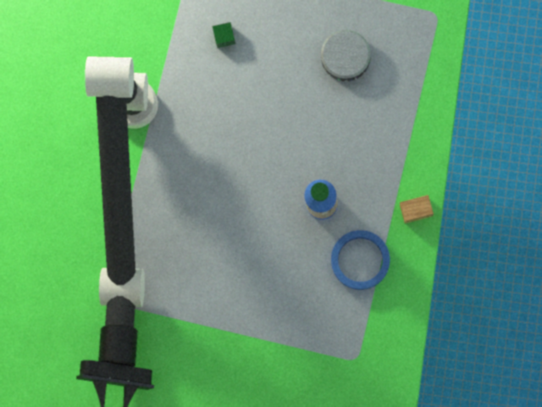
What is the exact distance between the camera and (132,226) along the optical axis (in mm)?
3092

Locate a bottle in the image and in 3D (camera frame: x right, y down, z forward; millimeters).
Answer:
[321, 199], at (82, -6, 3065)

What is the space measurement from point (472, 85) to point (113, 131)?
1173 mm

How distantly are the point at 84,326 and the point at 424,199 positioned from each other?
618mm

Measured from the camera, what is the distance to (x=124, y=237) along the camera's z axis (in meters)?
3.083

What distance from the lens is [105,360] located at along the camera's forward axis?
10.171 ft

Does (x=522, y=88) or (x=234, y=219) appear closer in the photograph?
(x=234, y=219)

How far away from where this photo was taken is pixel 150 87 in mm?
3229

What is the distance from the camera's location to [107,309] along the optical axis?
3.139 meters

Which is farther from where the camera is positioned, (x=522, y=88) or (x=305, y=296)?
(x=522, y=88)

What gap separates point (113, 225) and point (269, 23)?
47.5cm

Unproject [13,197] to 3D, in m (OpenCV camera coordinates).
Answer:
(-0.445, -0.010, 3.250)

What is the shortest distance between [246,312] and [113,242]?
0.274m

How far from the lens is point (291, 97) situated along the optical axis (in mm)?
3248

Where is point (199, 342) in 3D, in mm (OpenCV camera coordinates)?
(-122, 237, 3199)

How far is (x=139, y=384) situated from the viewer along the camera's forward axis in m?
3.126

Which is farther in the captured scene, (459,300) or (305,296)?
(459,300)

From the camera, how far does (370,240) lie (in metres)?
3.197
